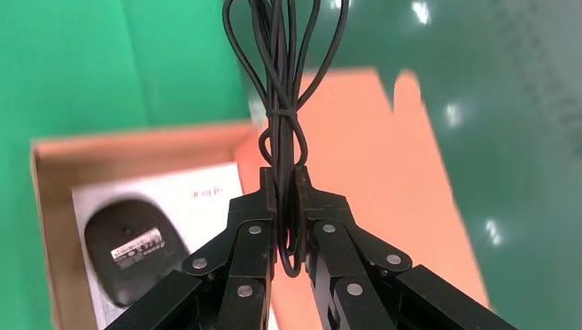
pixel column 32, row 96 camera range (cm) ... 28.7
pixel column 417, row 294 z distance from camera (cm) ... 9.1
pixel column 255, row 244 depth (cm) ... 10.8
